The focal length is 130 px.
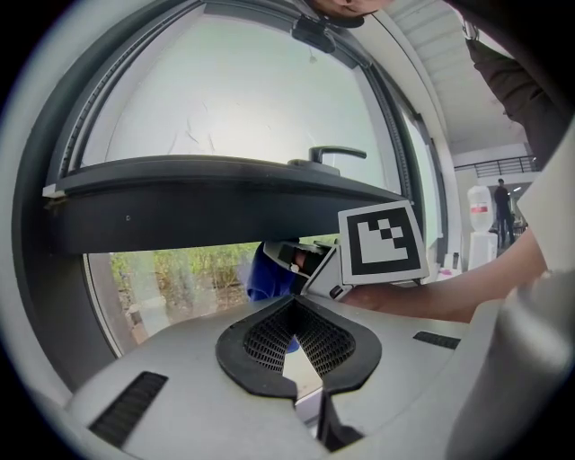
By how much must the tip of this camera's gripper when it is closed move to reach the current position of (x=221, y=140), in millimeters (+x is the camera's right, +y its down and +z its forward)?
(-130, -207, 88)

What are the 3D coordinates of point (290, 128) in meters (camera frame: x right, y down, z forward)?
(-0.001, -0.226, 0.264)

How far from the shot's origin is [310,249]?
14.6 centimetres

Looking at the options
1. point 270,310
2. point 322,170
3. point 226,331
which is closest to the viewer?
point 226,331

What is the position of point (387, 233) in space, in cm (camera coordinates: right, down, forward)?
(7.4, 0.4, 9.1)

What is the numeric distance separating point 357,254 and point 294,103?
0.38 meters

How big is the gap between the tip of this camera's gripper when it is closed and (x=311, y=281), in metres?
0.02

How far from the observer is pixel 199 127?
0.582 ft

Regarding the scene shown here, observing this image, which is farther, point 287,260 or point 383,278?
point 287,260

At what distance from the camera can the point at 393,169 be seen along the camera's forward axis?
42.6 cm

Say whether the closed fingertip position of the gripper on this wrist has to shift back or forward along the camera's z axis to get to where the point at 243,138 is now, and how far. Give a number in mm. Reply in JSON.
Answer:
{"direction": "forward", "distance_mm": 106}

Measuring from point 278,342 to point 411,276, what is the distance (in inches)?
4.15

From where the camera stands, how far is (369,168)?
40.9 centimetres

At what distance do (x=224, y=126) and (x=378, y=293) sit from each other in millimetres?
327

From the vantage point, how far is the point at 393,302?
89 millimetres

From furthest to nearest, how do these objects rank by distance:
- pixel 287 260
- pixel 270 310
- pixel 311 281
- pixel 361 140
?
pixel 361 140
pixel 287 260
pixel 311 281
pixel 270 310

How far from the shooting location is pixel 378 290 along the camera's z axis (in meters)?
0.10

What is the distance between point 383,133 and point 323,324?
2.188 ft

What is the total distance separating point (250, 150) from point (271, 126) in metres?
0.08

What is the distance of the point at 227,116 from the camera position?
199 mm

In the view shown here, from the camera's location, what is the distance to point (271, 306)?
0.279 ft

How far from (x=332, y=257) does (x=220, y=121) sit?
0.29 meters

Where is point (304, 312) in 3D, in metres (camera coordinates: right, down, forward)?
(0.009, 0.060, 0.087)

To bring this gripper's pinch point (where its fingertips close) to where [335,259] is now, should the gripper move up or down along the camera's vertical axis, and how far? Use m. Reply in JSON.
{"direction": "up", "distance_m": 0.025}

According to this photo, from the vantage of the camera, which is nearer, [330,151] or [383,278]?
[383,278]

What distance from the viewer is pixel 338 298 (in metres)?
0.10

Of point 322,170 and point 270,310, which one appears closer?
point 270,310
